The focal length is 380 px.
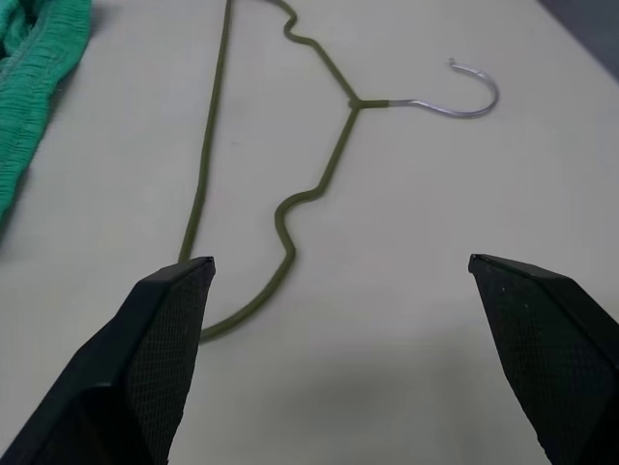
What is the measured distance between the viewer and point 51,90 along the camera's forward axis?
214 mm

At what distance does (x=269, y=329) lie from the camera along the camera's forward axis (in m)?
0.134

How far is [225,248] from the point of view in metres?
0.156

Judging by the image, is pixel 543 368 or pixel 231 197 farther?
pixel 231 197

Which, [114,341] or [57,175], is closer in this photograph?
[114,341]

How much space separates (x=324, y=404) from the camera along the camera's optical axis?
0.375 feet

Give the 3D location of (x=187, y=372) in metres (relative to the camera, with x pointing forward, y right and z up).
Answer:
(0.079, -0.025, -0.029)

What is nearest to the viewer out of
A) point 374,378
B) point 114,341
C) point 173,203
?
point 114,341

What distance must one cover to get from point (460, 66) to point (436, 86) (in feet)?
0.107

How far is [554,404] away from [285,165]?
0.145 m

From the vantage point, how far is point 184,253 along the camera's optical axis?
6.12 inches

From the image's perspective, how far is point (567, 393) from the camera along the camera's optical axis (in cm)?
6.4

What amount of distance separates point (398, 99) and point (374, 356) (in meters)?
0.156

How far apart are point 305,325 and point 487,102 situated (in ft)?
0.583

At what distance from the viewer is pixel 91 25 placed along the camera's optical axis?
26.4cm

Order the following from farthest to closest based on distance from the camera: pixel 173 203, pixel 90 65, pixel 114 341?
pixel 90 65 → pixel 173 203 → pixel 114 341

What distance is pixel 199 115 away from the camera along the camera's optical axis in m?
0.208

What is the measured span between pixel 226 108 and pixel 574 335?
19.4 centimetres

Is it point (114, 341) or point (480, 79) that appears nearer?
point (114, 341)

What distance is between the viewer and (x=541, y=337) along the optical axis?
71 mm

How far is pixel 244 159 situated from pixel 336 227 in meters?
0.060

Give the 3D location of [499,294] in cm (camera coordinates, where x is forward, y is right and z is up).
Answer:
(8.7, 4.4, -1.4)

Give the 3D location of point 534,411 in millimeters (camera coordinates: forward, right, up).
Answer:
(73, 44, -34)
